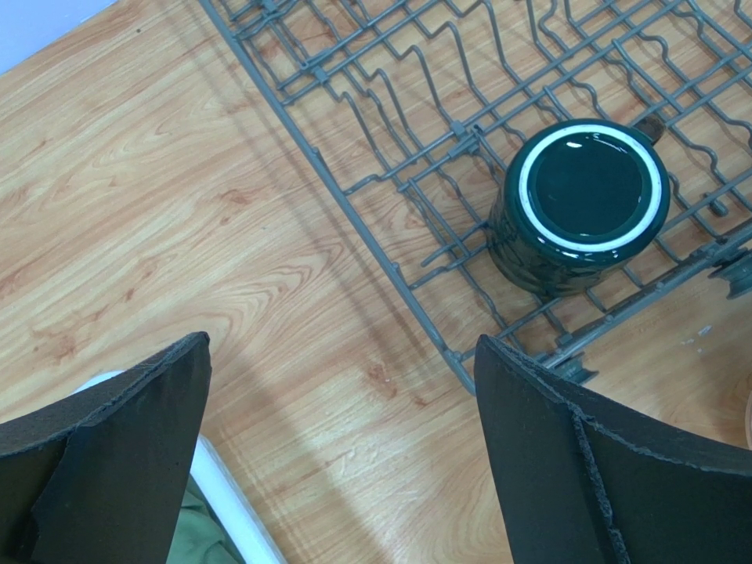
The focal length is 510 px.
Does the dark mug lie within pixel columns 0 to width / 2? No.
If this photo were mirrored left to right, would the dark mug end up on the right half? No.
